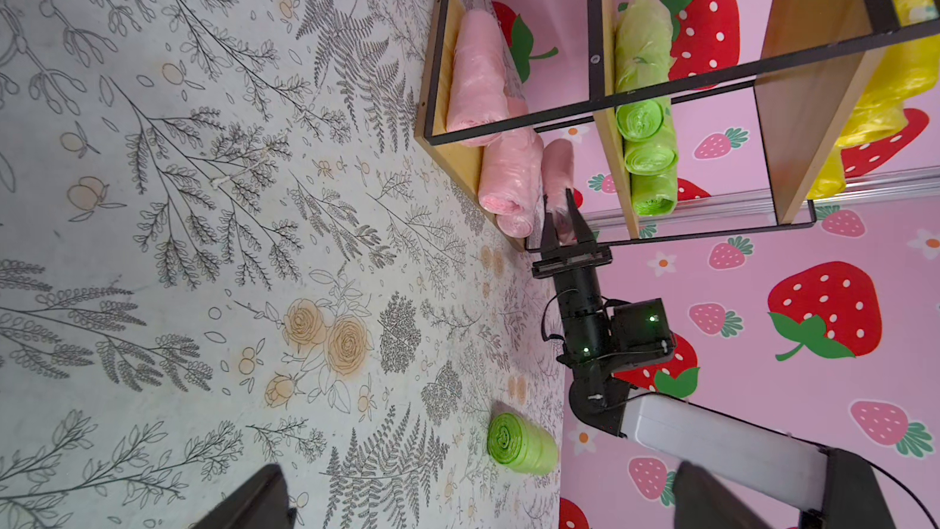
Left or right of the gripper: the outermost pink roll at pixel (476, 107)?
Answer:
Going by the photo, left.
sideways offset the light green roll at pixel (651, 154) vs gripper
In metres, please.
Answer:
0.163 m right, more or less.
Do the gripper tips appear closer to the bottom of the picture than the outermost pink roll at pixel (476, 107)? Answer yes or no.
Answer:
Yes.
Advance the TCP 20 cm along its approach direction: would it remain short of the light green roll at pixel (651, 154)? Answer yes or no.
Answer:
yes
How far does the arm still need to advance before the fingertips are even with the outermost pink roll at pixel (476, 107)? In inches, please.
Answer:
About 13.4 in along the axis.
